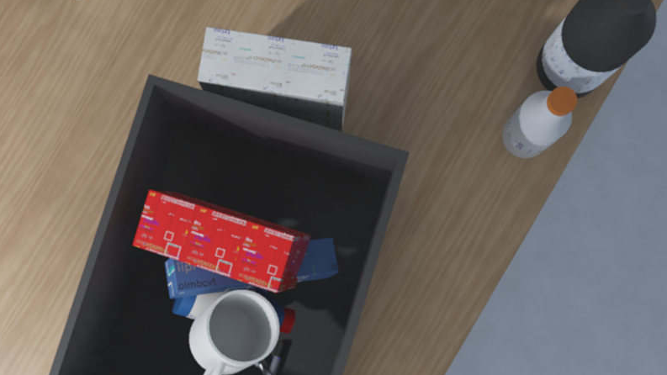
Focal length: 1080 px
Between the spot at (153, 256) and the bottle located at (597, 36), the lens is nearest to the bottle located at (597, 36).
In the depth comparison of the box located at (277, 74) and the spot at (632, 72), the closer one is the box located at (277, 74).
In this image, the depth of the mug located at (233, 335) is roughly 4.1 ft.
The depth of the spot at (148, 229) is 3.9 ft.
In camera coordinates, the spot at (185, 158) has a depth of 4.6 ft.
Of the two, the spot at (293, 93) and the spot at (323, 188), the one nearest the camera is the spot at (293, 93).
The z-distance from the camera to the spot at (252, 208) is 4.6 ft.
The segment joining the box located at (277, 74) and the mug located at (233, 335) has a length of 1.0 ft.
